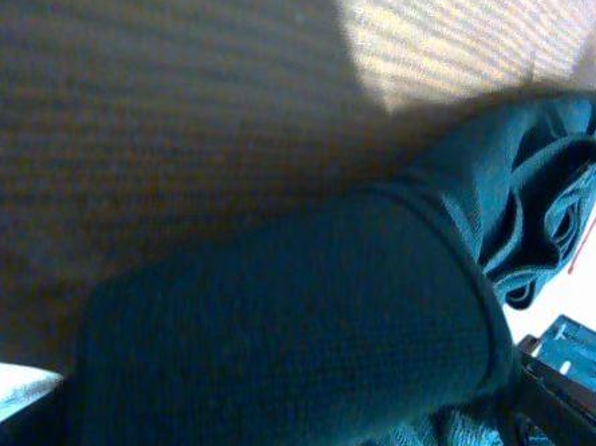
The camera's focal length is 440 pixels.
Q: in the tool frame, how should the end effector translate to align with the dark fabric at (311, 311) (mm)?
Adjust 1 millimeter right and 25 millimeters up.

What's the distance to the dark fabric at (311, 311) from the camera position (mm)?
Somewhere near 75 millimeters.

